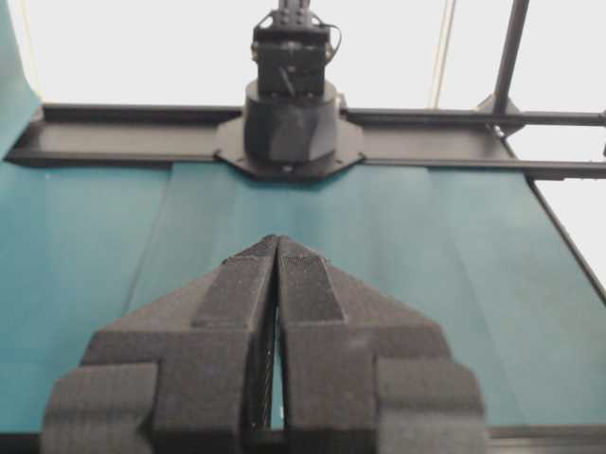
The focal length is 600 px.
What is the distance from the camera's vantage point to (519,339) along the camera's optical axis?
520 millimetres

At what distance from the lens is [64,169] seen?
781mm

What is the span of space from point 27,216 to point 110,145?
0.180 m

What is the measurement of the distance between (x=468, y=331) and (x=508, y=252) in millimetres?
149

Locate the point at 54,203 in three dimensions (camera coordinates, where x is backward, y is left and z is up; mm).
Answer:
(-706, 279, 23)

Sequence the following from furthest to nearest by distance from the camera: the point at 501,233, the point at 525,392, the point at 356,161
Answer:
the point at 356,161
the point at 501,233
the point at 525,392

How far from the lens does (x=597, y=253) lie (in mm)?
644

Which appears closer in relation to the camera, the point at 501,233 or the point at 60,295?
the point at 60,295

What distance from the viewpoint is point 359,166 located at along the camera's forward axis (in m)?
0.794

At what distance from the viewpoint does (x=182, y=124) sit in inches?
34.98

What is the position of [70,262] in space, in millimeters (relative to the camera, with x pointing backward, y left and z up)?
(-605, 222, -40)

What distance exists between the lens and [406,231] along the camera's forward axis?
0.660m

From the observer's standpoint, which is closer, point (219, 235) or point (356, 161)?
point (219, 235)

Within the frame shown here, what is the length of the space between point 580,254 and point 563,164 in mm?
219

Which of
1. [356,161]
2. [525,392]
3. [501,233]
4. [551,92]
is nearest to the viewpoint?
[525,392]

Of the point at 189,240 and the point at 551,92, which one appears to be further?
the point at 551,92

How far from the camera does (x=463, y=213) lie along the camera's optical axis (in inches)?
27.69

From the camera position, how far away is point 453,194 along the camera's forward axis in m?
0.742

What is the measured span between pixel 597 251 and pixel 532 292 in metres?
0.128

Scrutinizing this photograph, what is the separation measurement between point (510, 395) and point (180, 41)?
77.3cm

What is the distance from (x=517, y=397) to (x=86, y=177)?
0.562m

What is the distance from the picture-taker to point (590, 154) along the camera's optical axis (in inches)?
34.08

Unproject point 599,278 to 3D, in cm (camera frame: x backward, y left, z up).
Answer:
(-58.8, -30.2, -5.5)
